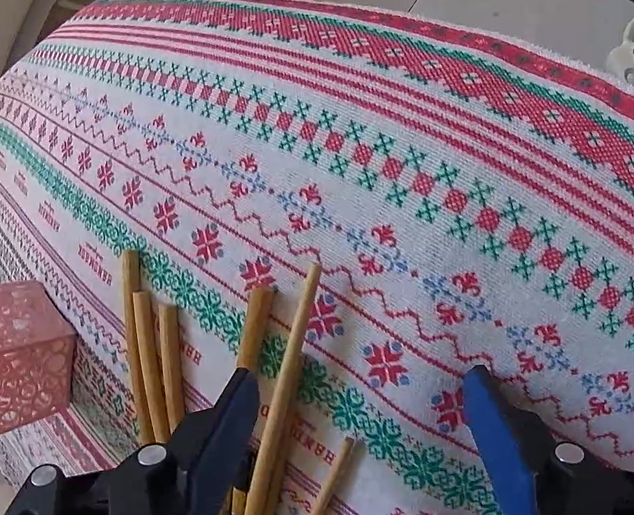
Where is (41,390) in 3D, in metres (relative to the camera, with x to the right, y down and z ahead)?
(-0.180, 0.081, 0.201)

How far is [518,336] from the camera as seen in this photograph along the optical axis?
0.11m

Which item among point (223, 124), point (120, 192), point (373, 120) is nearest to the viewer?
point (373, 120)

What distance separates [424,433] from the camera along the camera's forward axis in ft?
0.40

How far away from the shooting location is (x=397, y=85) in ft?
0.39

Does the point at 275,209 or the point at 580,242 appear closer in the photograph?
the point at 580,242

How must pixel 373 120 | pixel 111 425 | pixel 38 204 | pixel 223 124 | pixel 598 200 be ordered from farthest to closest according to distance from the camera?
pixel 38 204 > pixel 111 425 > pixel 223 124 > pixel 373 120 > pixel 598 200

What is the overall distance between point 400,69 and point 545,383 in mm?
111

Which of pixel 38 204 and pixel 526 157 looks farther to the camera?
pixel 38 204

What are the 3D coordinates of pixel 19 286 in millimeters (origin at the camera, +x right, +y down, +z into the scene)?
(-210, 17, 222)

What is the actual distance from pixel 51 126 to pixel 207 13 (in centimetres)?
14.9

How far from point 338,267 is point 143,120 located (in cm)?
12.4

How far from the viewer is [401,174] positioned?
0.12 m

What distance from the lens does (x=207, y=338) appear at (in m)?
0.16

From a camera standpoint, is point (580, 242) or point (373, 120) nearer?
point (580, 242)

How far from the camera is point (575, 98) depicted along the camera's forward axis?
102 mm

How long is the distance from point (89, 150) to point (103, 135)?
1.7cm

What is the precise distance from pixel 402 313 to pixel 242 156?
0.270ft

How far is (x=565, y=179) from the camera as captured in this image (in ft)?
0.32

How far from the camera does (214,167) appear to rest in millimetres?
154

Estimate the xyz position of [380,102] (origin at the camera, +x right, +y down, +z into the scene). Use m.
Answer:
(0.020, -0.050, 0.121)

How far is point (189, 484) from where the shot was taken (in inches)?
2.77

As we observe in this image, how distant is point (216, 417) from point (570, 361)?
4.01 inches
